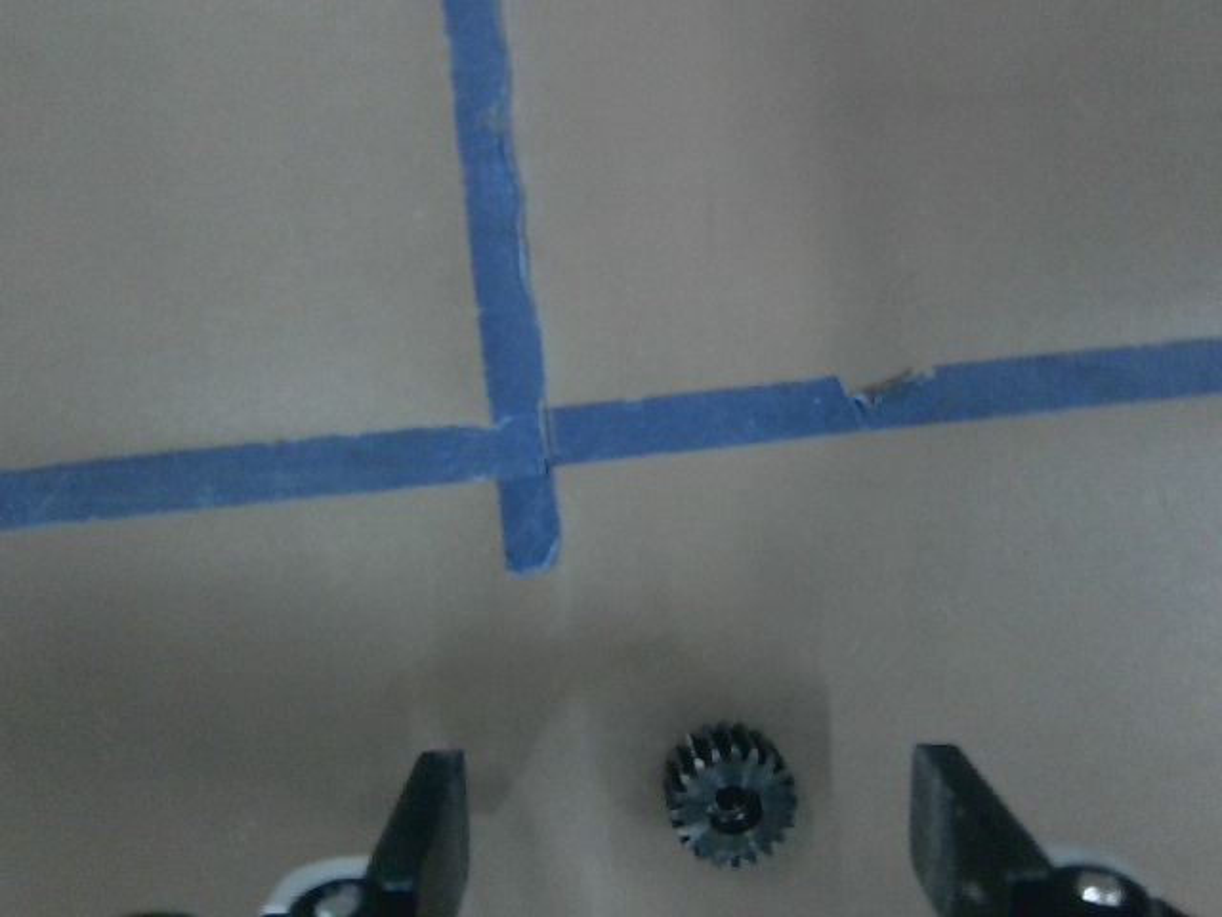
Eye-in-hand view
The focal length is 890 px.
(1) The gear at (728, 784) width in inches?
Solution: Approximately 0.8 inches.
